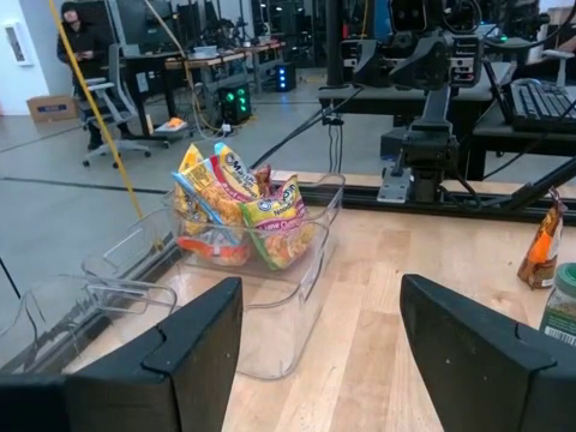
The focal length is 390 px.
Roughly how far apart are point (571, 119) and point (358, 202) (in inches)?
20.77

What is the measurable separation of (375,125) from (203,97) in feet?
7.084

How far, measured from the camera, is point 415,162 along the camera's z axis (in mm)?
694

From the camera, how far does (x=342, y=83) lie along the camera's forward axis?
1.139 meters

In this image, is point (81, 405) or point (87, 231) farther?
point (87, 231)

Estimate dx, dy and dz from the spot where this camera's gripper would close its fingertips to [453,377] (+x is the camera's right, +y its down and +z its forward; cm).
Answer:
(2.5, 1.3, -3.0)

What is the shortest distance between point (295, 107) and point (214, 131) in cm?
142.7

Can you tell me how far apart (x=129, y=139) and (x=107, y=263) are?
14.394 ft

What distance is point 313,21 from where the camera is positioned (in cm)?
546.7

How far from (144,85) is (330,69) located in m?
3.766

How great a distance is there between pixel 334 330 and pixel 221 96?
16.144 ft

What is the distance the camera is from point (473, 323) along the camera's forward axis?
0.244 ft

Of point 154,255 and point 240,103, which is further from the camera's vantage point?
point 240,103

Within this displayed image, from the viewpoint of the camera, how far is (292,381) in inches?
15.43

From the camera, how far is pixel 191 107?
4938mm

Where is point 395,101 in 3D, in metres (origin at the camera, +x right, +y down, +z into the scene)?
(0.280, -0.300, 1.021)

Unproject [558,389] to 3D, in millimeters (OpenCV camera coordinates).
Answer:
(37, 24, 53)

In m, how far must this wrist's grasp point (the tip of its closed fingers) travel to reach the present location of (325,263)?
0.477

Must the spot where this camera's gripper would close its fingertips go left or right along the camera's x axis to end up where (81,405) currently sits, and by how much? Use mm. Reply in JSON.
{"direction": "left", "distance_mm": 29}

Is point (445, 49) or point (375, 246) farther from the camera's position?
point (375, 246)

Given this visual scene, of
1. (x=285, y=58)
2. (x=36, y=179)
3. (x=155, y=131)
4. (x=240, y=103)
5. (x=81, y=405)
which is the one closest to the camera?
(x=81, y=405)

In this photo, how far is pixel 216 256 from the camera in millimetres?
574

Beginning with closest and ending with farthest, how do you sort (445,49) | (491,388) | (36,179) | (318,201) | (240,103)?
(491,388) < (445,49) < (318,201) < (36,179) < (240,103)

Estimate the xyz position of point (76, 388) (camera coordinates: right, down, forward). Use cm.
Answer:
(-2.0, 1.6, 3.6)

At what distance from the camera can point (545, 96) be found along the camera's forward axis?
1040 millimetres

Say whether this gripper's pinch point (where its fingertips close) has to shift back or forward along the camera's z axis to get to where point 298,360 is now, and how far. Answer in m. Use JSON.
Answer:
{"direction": "forward", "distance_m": 0.306}

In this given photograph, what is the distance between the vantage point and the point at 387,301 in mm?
494
